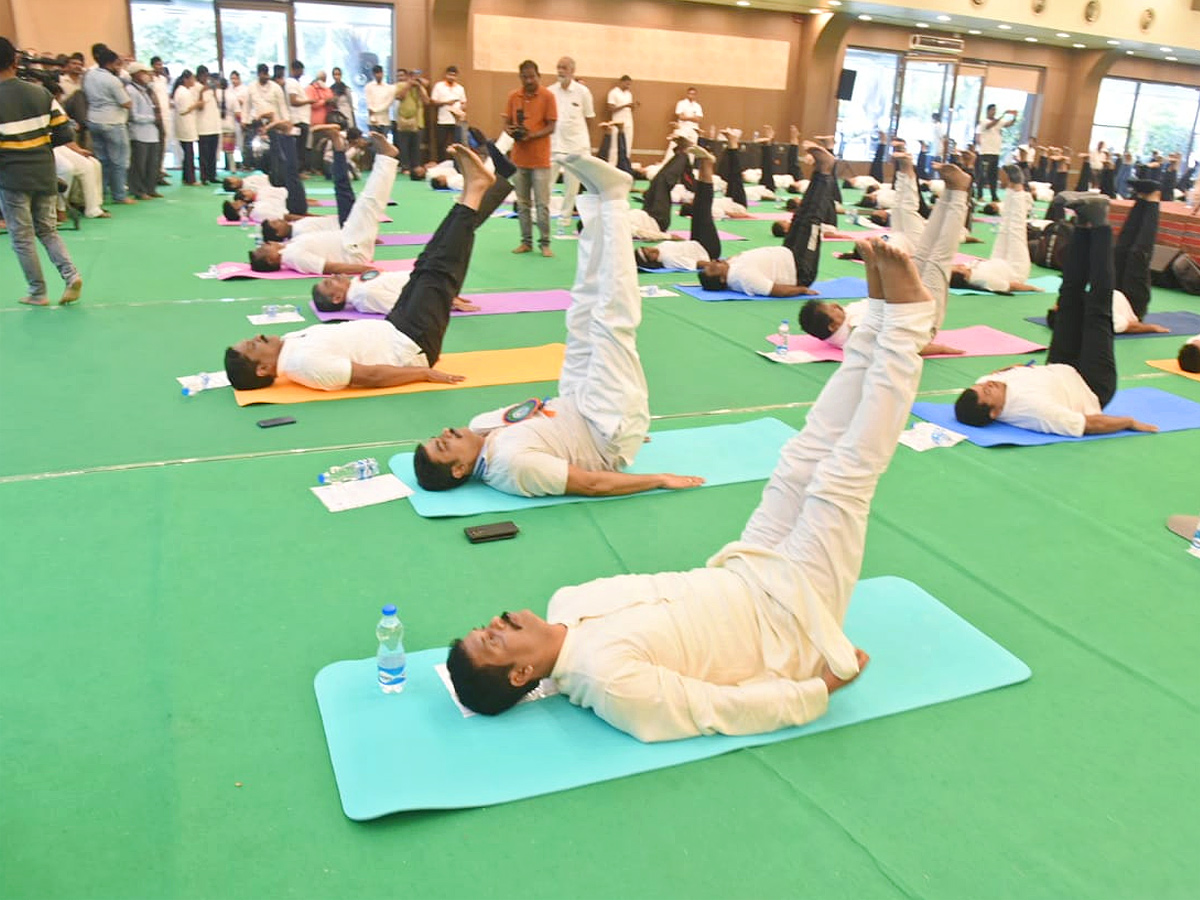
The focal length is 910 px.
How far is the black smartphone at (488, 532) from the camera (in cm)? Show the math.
Opposite edges: (464, 536), (519, 528)
True size parallel to the image plane ≈ 20.8 cm
Size in the image = √((519 - 464)² + (536 - 528)²) = 56 px
Distance = focal length · true size / size in the image = 910 · 20.8 / 56 = 338.0 cm
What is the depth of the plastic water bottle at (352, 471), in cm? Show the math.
Opposite edges: (317, 480), (379, 465)
True size parallel to the image plane ≈ 27.4 cm
Size in the image = √((379 - 317)² + (480 - 465)²) = 64 px
Distance = focal length · true size / size in the image = 910 · 27.4 / 64 = 389.6 cm
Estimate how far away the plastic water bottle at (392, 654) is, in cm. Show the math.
Opposite edges: (390, 604), (391, 693)
True size parallel to the image plane ≈ 24.7 cm
Size in the image = √((391 - 390)² + (693 - 604)²) = 89 px
Distance = focal length · true size / size in the image = 910 · 24.7 / 89 = 252.6 cm
